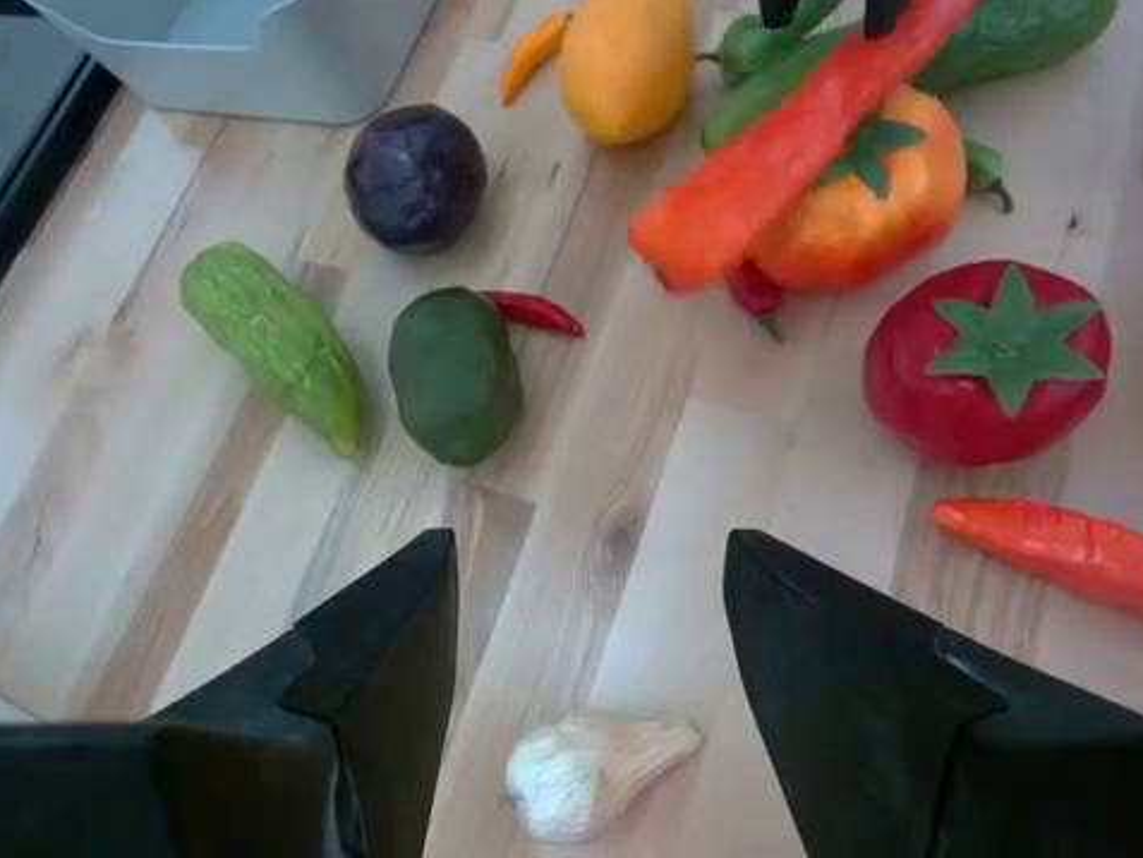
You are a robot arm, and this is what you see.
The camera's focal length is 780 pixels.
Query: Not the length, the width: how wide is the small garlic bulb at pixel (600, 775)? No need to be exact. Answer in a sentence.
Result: For the small garlic bulb at pixel (600, 775), the width is 3 centimeters.
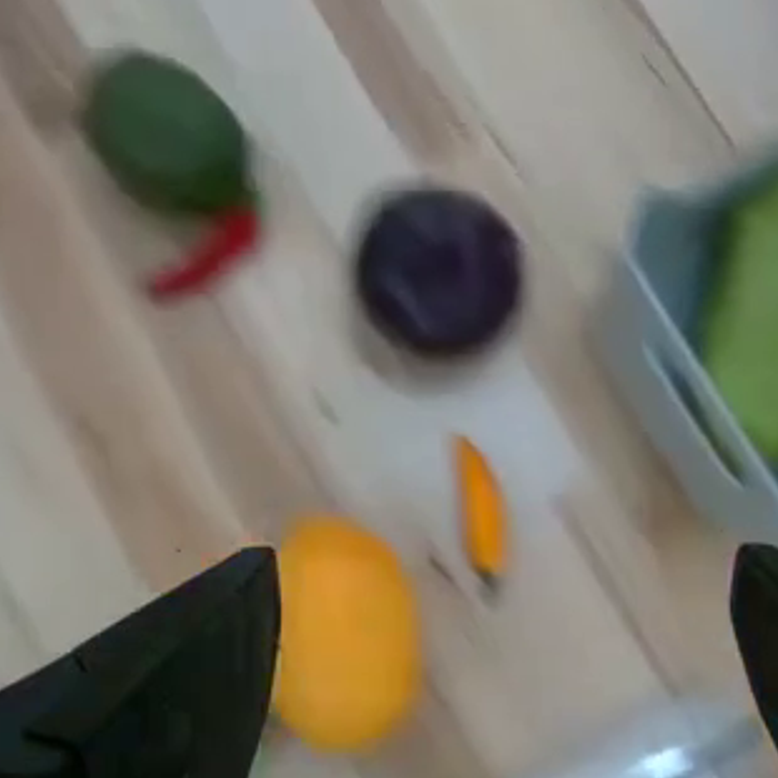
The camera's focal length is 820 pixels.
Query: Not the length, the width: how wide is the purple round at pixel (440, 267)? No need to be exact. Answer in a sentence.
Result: For the purple round at pixel (440, 267), the width is 6 centimeters.
